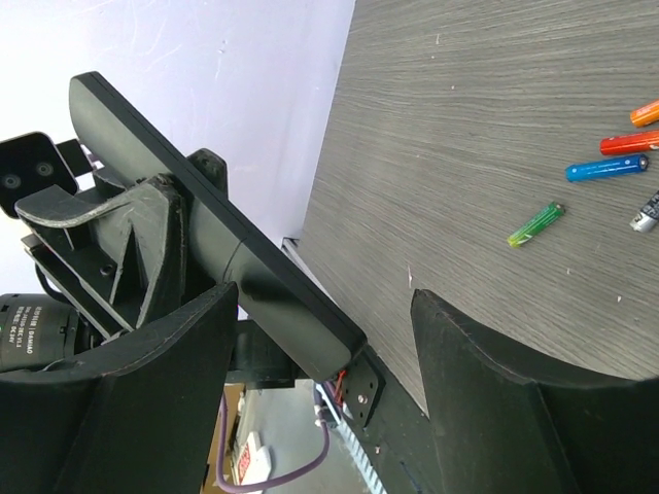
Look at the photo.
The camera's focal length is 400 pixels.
Q: Give the depth of the red-orange battery at (x=623, y=143) relative to the camera.
A: I'd estimate 225 millimetres.
Q: Is the tool tip left of the red-orange battery at (x=623, y=143)? Reply YES or NO.
A: YES
